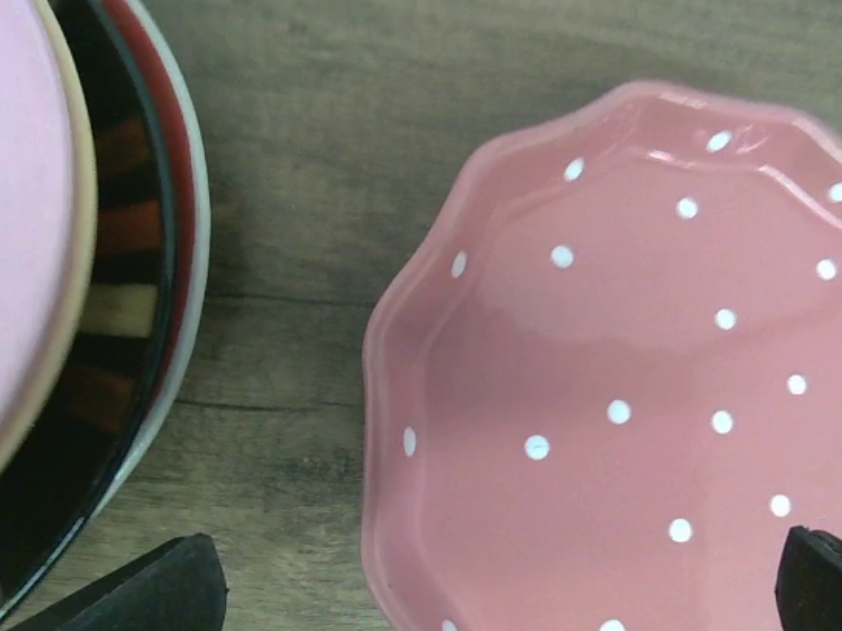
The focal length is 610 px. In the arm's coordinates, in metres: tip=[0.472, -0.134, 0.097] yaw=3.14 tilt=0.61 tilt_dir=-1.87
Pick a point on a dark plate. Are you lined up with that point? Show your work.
Dark plate: pixel (54, 482)
Where the gripper would land if it went straight down: (452, 518)
Offset right in the picture ≈ -0.086 m
Offset up in the picture ≈ 0.013 m
Picture right, in the arm's axes = (cos(yaw), sin(yaw)) = (cos(3.14), sin(3.14)) = (-1.000, 0.002)
Picture up, in the arm's axes = (-sin(yaw), cos(yaw)) = (-0.002, -1.000)
Move = offset right × picture right + offset up × picture up = -0.086 × (-1.000, 0.002) + 0.013 × (-0.002, -1.000) = (0.086, -0.013) m
Target = tip + move = (0.472, -0.134) + (0.086, -0.013) = (0.558, -0.147) m
Length of the move = √(0.086² + (-0.013)²) = 0.087 m
Lined up (within 0.02 m)? 0.087 ≥ 0.02, so no
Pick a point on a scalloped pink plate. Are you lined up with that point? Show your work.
Scalloped pink plate: pixel (673, 336)
Where the gripper would land if it went straight down: (452, 518)
Offset right in the picture ≈ 0.066 m
Offset up in the picture ≈ 0.050 m
Picture right, in the arm's axes = (cos(yaw), sin(yaw)) = (cos(3.14), sin(3.14)) = (-1.000, 0.002)
Picture up, in the arm's axes = (-sin(yaw), cos(yaw)) = (-0.002, -1.000)
Move = offset right × picture right + offset up × picture up = 0.066 × (-1.000, 0.002) + 0.050 × (-0.002, -1.000) = (-0.066, -0.050) m
Target = tip + move = (0.472, -0.134) + (-0.066, -0.050) = (0.406, -0.184) m
Length of the move = √((-0.066)² + (-0.050)²) = 0.083 m
Lined up (within 0.02 m)? 0.083 ≥ 0.02, so no
